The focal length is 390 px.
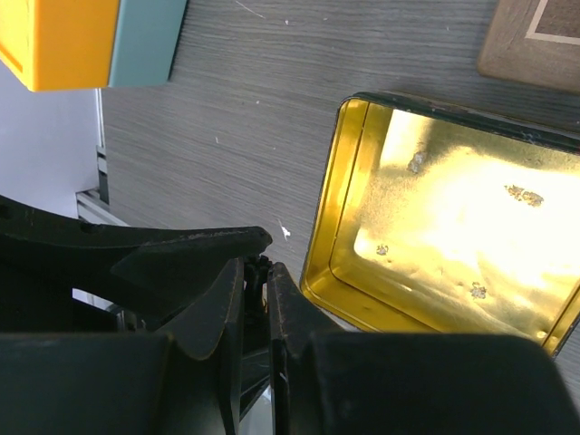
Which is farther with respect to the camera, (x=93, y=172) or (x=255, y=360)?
(x=93, y=172)

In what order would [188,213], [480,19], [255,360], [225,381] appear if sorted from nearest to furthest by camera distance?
[225,381] < [255,360] < [480,19] < [188,213]

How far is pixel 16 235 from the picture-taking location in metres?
0.137

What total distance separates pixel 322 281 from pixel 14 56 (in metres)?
0.327

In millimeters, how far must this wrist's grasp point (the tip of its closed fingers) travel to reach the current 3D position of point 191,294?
53

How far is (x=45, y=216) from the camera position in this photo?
0.153 meters

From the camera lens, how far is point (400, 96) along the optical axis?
0.272m

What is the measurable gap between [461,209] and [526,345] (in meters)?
0.273

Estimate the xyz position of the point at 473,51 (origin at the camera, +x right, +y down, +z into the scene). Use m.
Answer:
(0.116, -0.106, 0.258)

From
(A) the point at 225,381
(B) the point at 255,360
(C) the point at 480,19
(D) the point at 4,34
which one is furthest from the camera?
(D) the point at 4,34

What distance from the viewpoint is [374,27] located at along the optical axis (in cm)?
28.8

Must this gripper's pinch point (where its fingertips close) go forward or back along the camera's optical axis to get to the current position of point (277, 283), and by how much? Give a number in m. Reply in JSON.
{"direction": "back", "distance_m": 0.034}

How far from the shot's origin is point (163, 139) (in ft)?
1.513

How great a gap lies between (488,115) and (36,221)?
0.848ft

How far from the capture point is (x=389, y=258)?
33.2cm

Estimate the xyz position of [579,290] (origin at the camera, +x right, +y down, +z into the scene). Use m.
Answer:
(0.181, 0.046, 0.257)

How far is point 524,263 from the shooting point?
274mm

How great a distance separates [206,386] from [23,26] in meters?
0.354

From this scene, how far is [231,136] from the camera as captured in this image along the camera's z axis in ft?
1.305

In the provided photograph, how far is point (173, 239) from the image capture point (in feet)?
0.551

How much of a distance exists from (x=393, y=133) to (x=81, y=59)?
0.883ft

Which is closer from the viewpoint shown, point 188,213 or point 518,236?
point 518,236

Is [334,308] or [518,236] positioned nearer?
[518,236]

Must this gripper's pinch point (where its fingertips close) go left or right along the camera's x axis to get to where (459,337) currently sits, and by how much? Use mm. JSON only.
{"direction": "right", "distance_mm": 28}

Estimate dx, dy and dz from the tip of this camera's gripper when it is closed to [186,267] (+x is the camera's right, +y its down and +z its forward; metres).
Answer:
(-0.034, 0.003, 0.026)

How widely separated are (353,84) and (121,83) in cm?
22.7

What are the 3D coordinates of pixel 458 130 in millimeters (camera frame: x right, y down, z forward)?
(113, -59, 273)
